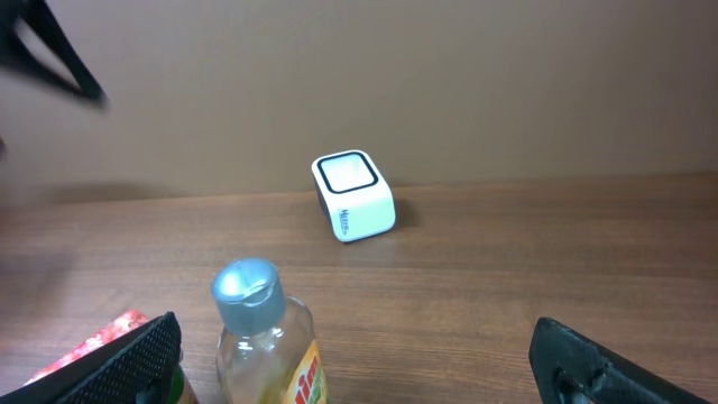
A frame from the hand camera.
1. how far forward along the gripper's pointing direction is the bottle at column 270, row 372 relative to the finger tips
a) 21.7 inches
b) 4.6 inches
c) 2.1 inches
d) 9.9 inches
c
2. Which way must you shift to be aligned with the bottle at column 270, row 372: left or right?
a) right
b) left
b
